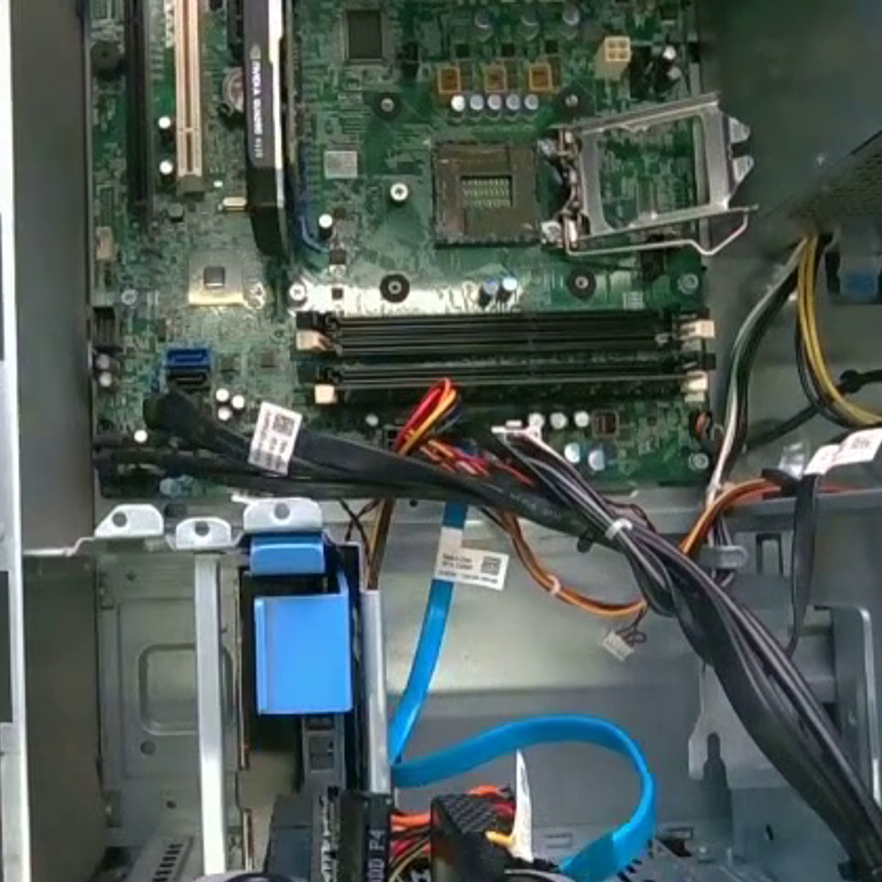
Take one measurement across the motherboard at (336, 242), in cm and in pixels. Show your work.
True span ~ 23.5 cm
Edges: (93, 242), (702, 242)
Apparent span = 702 - 93 = 609 px
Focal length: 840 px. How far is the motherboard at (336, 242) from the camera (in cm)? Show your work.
Distance from the camera = focal length * true span / apparent span = 840 * 23.5 / 609 = 32.4 cm
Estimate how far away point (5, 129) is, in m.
0.179
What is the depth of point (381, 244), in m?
0.333
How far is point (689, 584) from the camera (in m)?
0.258
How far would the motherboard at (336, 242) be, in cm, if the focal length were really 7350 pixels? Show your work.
Distance from the camera = focal length * true span / apparent span = 7350 * 23.5 / 609 = 283.6 cm
